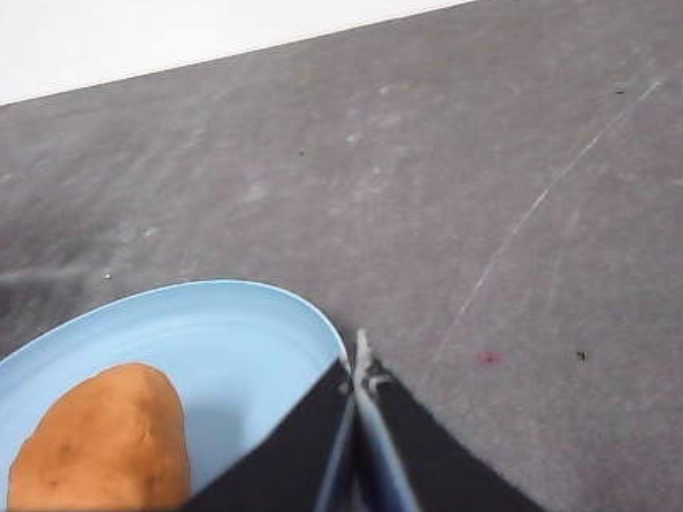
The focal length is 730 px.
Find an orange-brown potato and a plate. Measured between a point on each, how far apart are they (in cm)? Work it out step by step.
Orange-brown potato: at (107, 453), depth ~ 21.9 cm
Plate: at (243, 348), depth ~ 32.6 cm
Gap across the image ~ 2.8 cm
Depth gap = 32.6 - 21.9 = 10.7 cm
Total distance = sqrt(gap across the image**2 + depth gap**2) = sqrt(2.8**2 + 10.7**2) = 11.1 cm
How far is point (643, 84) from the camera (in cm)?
44.3
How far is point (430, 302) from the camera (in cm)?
32.1
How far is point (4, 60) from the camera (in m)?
0.804
